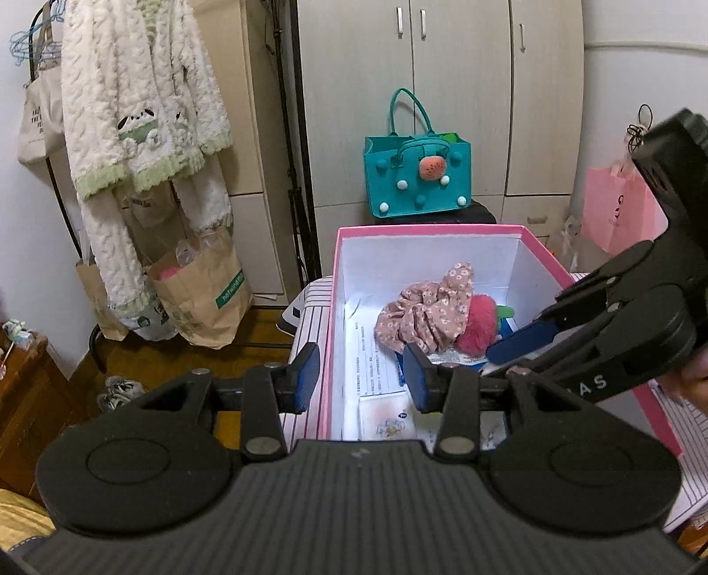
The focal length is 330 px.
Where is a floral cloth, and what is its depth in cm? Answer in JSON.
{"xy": [429, 314], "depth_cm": 28.7}
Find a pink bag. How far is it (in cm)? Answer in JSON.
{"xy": [623, 214], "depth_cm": 78.4}
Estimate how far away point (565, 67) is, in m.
0.856
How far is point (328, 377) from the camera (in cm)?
18.4
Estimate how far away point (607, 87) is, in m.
0.799
